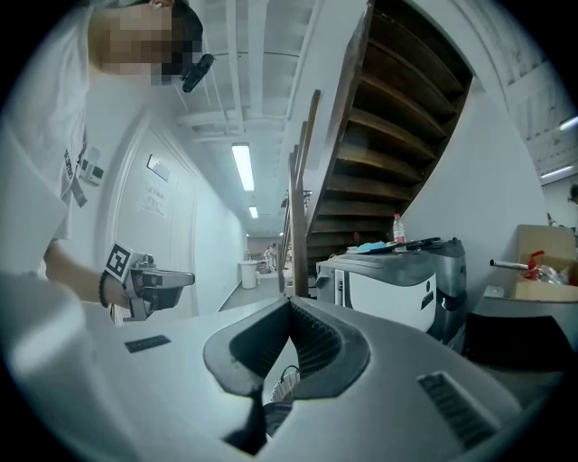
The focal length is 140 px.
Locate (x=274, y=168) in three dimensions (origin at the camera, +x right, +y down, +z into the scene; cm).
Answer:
(-29.0, -109.6, 228.7)

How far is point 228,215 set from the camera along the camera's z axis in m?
2.960

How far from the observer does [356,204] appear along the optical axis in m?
1.377

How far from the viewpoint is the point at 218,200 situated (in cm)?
225.0

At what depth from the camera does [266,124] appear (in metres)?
1.357

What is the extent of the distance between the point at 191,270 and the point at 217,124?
167.2 cm

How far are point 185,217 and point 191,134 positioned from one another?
3.150 feet

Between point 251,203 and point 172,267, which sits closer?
point 172,267

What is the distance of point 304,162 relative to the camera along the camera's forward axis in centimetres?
130.9

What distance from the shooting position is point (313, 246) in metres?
1.856

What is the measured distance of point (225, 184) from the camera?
8.541ft

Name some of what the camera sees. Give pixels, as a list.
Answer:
- wooden stair [397,118]

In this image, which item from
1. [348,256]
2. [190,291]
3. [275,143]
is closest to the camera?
[348,256]

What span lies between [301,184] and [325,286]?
1.142 metres

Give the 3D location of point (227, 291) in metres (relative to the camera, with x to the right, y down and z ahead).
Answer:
(-1.341, 1.313, 2.602)

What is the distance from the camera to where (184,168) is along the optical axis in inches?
46.16

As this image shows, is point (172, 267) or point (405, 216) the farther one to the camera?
point (405, 216)

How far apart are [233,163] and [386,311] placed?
2.555 metres
